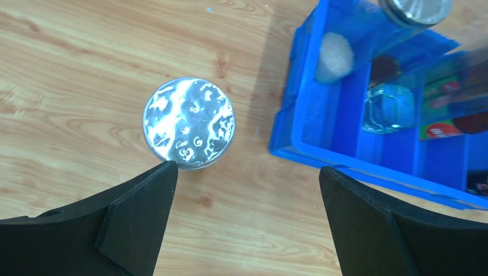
Prompt: what sideways move puts the gripper in line with the silver-lidded jar at (x=188, y=122)?
A) 3.6 cm to the left
B) 3.6 cm to the right
Response: A) 3.6 cm to the left

Prompt: By how much should the gripper move forward to bring its tips level with the silver-lidded jar at (x=188, y=122)?
A) 4.8 cm
B) 2.3 cm
C) 10.3 cm
D) 1.1 cm
Response: B) 2.3 cm

